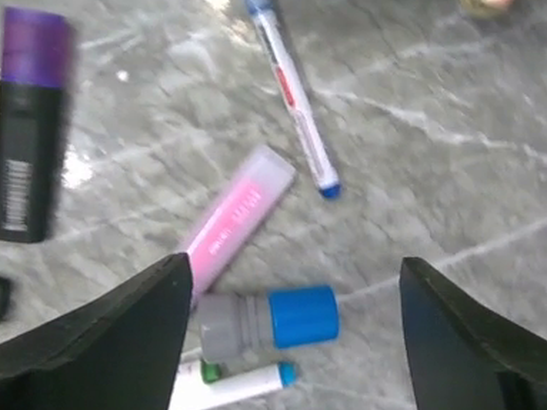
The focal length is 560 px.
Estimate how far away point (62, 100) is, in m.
0.260
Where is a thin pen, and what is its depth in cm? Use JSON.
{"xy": [287, 80], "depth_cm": 26.1}
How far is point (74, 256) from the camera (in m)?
0.274
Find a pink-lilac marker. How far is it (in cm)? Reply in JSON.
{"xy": [236, 216], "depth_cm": 26.5}
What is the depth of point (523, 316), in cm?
29.9
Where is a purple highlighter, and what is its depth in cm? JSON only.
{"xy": [30, 145], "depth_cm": 25.1}
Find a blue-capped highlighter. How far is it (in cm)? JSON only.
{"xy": [269, 322], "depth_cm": 26.0}
